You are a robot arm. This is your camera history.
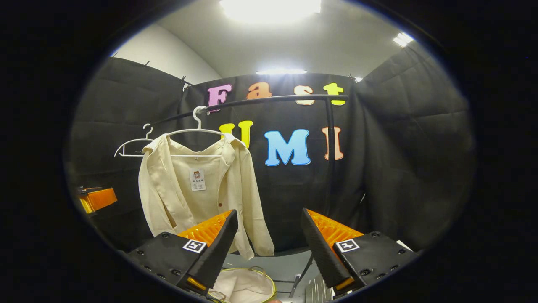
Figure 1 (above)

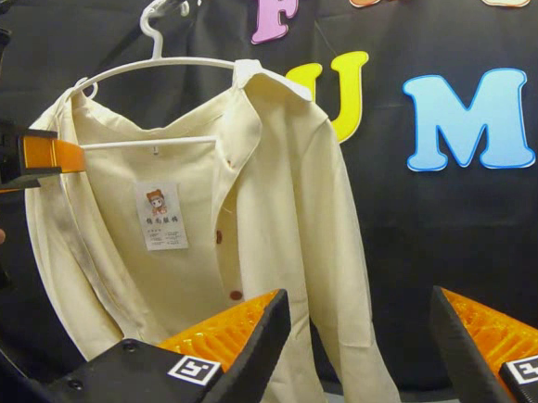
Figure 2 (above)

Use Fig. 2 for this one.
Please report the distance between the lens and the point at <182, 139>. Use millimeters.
313 mm
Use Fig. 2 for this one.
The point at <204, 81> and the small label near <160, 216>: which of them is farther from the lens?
the point at <204, 81>
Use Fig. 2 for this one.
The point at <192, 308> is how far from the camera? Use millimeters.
361 mm
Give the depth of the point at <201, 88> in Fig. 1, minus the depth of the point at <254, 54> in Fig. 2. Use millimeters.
150 mm
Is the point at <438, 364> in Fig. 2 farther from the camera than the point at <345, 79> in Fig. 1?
no
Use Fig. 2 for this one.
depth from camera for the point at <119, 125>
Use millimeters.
311 mm
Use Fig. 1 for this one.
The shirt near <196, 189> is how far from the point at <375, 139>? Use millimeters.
1155 mm
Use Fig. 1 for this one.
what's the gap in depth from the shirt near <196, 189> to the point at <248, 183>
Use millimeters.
90 mm
